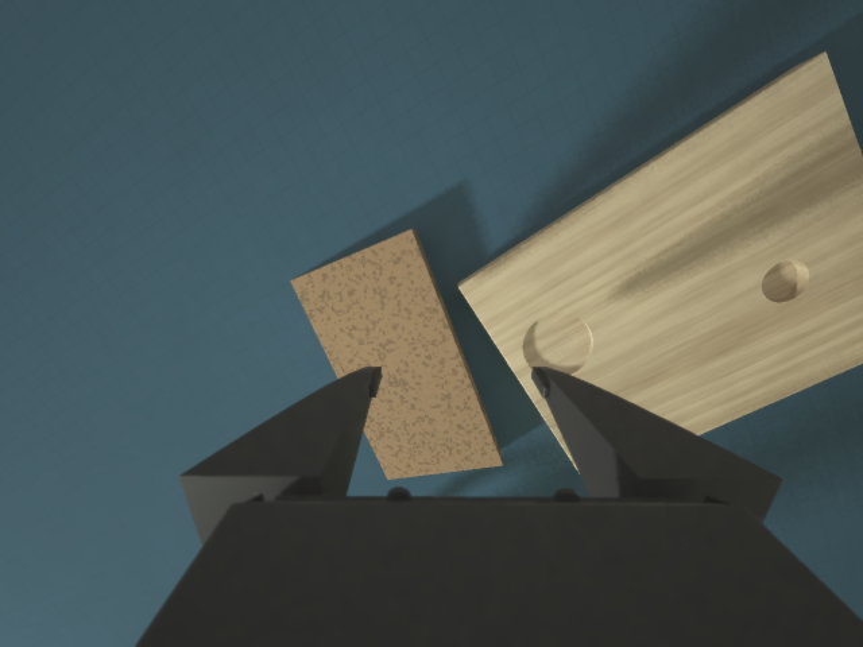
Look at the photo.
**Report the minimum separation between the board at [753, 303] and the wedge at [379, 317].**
1.1cm

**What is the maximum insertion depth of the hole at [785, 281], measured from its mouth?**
0.5cm

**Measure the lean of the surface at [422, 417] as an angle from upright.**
79°

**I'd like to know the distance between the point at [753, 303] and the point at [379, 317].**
17.2cm

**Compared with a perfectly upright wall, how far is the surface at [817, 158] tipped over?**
90°

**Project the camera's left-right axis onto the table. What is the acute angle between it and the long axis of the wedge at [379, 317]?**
69°

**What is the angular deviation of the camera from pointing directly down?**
17°

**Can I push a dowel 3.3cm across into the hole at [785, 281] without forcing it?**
no

